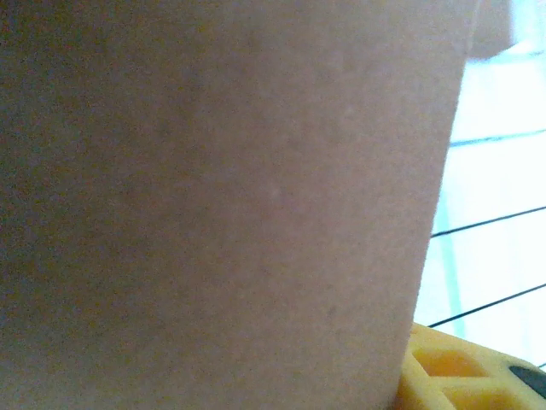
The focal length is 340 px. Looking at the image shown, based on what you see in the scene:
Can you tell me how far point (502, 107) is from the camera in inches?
16.58

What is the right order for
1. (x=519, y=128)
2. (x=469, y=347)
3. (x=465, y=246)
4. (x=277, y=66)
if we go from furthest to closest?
(x=519, y=128) > (x=465, y=246) > (x=469, y=347) > (x=277, y=66)

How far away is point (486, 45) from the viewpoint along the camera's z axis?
16.33 inches

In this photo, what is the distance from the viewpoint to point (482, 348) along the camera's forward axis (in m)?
0.07

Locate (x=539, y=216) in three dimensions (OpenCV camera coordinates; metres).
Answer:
(0.349, 0.010, 0.436)

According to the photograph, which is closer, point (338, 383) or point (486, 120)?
point (338, 383)

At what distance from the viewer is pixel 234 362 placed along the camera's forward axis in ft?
0.17

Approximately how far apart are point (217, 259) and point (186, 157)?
0.050 ft

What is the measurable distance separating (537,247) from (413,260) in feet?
1.62

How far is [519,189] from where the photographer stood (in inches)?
16.78

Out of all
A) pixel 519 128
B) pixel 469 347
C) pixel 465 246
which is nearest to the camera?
pixel 469 347

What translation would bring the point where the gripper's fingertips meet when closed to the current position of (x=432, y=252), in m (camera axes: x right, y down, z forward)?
(0.179, 0.015, 0.287)

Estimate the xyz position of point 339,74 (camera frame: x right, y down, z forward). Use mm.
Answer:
(10, -20, 49)

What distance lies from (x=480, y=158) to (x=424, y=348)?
41.4cm

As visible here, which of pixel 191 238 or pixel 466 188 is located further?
pixel 466 188

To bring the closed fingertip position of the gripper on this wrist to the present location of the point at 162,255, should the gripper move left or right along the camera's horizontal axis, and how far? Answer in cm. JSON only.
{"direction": "left", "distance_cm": 1.8}

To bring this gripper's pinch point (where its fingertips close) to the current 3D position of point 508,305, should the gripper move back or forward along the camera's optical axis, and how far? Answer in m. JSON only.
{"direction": "forward", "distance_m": 0.323}

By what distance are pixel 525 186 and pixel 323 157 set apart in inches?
19.46

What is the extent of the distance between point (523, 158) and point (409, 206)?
0.48m

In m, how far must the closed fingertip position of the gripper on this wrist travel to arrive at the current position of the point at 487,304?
0.41

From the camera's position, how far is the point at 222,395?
0.05 m

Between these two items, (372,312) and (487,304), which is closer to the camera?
(372,312)

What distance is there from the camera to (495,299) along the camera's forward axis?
40.9cm

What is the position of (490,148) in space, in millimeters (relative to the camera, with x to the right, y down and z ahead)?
(268, -74, 412)

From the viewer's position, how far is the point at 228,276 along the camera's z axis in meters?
0.05

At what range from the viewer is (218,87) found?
1.78 inches
